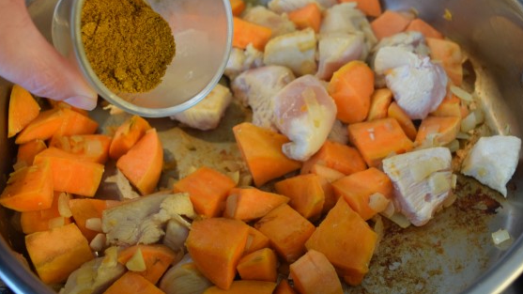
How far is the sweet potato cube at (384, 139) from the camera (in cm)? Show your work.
Edges: (355, 147), (400, 126)
Physical size: about 3.0 cm
Apparent size = sqrt((400 - 355)^2 + (147 - 126)^2) = 50 px
Focal length: about 820 px
Depth = focal length * physical size / apparent size = 820 * 3.0 / 50 = 49.2 cm
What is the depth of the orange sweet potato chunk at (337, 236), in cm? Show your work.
Edges: (315, 227), (367, 272)
Physical size: about 3.6 cm
Apparent size = sqrt((367 - 315)^2 + (272 - 227)^2) = 69 px
Depth = focal length * physical size / apparent size = 820 * 3.6 / 69 = 42.8 cm
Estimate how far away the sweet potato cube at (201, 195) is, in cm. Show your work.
Edges: (181, 178), (218, 215)
Physical size: about 3.0 cm
Apparent size = sqrt((218 - 181)^2 + (215 - 178)^2) = 52 px
Depth = focal length * physical size / apparent size = 820 * 3.0 / 52 = 47.3 cm
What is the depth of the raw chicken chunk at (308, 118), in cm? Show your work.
Edges: (305, 75), (305, 161)
Physical size: about 5.1 cm
Apparent size = 161 - 75 = 86 px
Depth = focal length * physical size / apparent size = 820 * 5.1 / 86 = 48.6 cm
